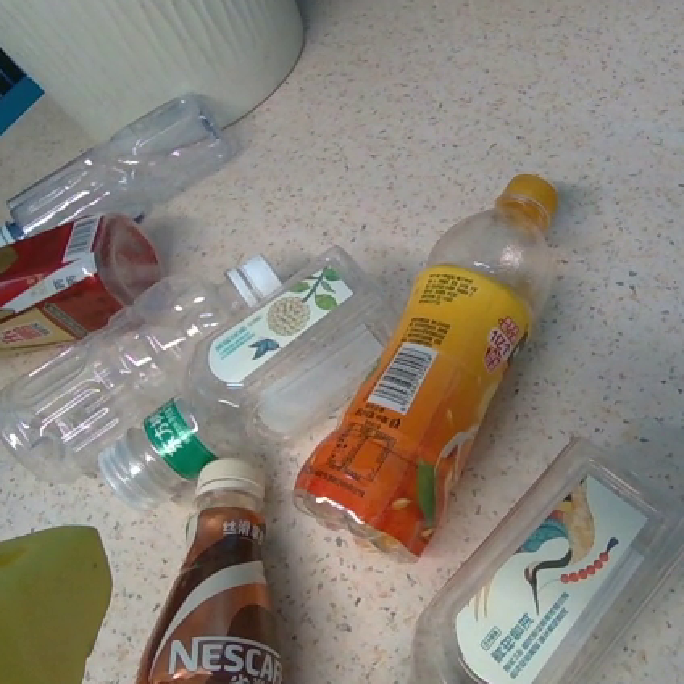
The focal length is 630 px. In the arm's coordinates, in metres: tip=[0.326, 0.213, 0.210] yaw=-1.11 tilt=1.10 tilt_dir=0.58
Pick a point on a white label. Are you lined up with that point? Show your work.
White label: at (560, 583)
Spot straight below the gripper: (518, 673)
Offset right in the picture ≈ 0.017 m
Offset up in the picture ≈ 0.027 m
Picture right, in the arm's axes = (cos(yaw), sin(yaw)) = (cos(-1.11), sin(-1.11)) = (0.445, -0.896)
Picture up, in the arm's axes = (-sin(yaw), cos(yaw)) = (0.896, 0.445)
Move = offset right × picture right + offset up × picture up = 0.017 × (0.445, -0.896) + 0.027 × (0.896, 0.445) = (0.032, -0.003) m
New position = tip + move = (0.326, 0.213) + (0.032, -0.003) = (0.358, 0.210) m
Distance to move = √(0.032² + (-0.003)²) = 0.032 m
Lined up (within 0.02 m)? 0.032 ≥ 0.02, so no
